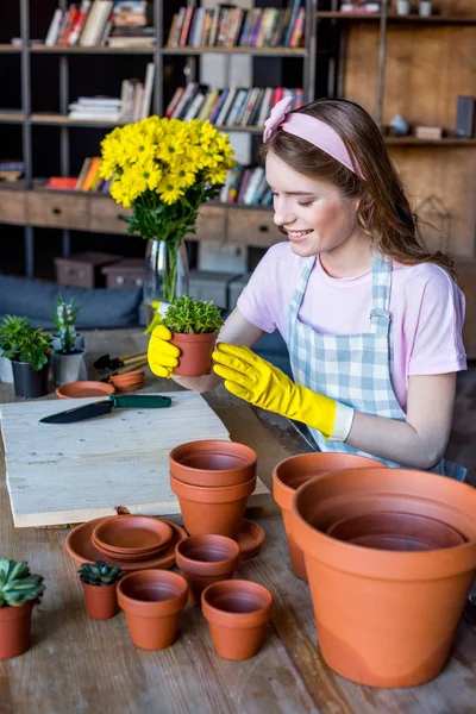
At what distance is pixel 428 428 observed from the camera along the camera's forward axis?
1.54 m

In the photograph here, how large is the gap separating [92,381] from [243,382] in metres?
0.53

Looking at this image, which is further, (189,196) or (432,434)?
(189,196)

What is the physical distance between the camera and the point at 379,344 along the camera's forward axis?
65.9 inches

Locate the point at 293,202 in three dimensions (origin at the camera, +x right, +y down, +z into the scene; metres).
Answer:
(0.09, -0.26, 1.56)

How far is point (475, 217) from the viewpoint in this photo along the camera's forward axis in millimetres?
5445

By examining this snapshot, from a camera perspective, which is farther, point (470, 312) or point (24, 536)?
point (470, 312)

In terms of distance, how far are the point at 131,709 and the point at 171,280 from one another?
1.45m

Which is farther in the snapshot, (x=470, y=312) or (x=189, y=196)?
(x=470, y=312)

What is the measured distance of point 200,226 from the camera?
18.0ft

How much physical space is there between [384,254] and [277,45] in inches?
150

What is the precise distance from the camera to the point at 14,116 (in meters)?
5.94

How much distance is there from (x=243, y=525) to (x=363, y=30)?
4.60 metres

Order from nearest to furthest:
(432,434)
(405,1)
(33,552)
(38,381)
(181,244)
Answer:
(33,552)
(432,434)
(38,381)
(181,244)
(405,1)

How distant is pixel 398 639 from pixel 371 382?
83 centimetres

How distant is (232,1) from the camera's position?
5910 mm

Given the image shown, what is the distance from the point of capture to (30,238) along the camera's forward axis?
19.9 feet

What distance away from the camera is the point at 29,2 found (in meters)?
6.14

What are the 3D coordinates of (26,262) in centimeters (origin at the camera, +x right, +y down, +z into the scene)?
(-143, -64, 634)

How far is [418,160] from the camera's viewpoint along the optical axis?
5426 millimetres

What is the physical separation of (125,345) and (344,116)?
0.98m

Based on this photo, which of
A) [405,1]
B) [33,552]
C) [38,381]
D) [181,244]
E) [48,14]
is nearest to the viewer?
[33,552]

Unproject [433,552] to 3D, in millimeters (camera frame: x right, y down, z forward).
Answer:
(174, 174, 835)
